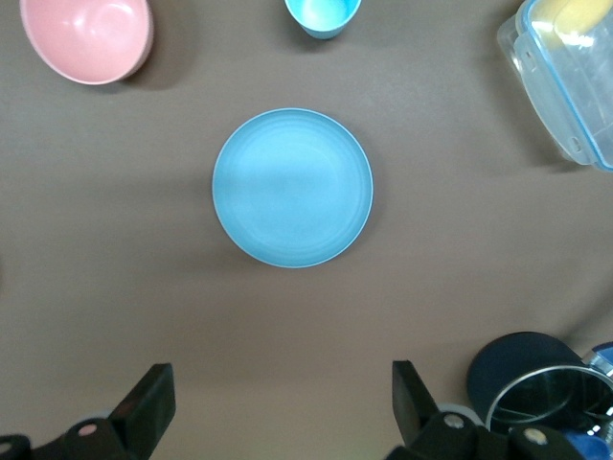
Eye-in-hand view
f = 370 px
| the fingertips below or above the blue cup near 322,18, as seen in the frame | below |
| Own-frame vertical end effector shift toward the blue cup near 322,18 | up |
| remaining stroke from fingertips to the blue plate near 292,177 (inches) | 12.9 |
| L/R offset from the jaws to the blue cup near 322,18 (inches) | 1.1 to the right |
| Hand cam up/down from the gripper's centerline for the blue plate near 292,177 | up |
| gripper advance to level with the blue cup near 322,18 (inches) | 11.6 |
